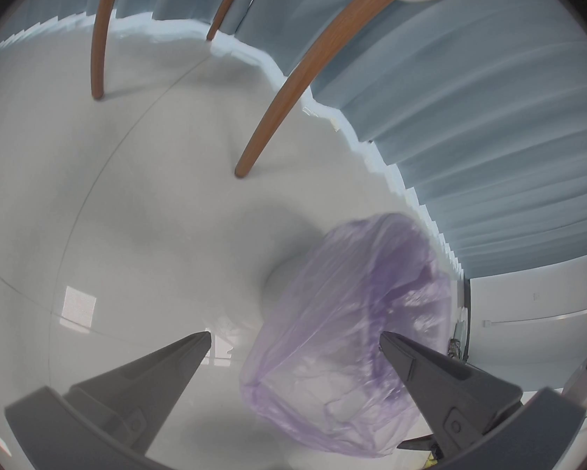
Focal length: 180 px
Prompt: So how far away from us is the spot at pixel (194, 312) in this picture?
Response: 257 millimeters

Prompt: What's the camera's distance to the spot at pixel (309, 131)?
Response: 530 millimeters

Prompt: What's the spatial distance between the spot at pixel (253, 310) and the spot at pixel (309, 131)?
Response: 527 millimeters

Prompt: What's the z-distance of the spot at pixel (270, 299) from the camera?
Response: 325 millimeters

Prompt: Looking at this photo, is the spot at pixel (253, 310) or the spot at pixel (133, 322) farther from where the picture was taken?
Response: the spot at pixel (253, 310)

